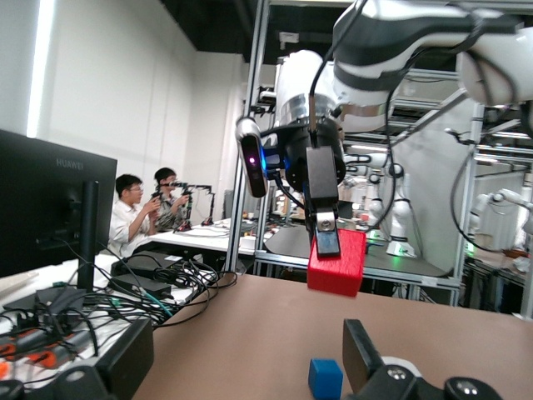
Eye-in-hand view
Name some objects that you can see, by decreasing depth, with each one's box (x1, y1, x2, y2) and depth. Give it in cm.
black computer monitor: [0, 130, 117, 278]; 82.3 cm
blue cube: [308, 358, 343, 400]; 58.1 cm

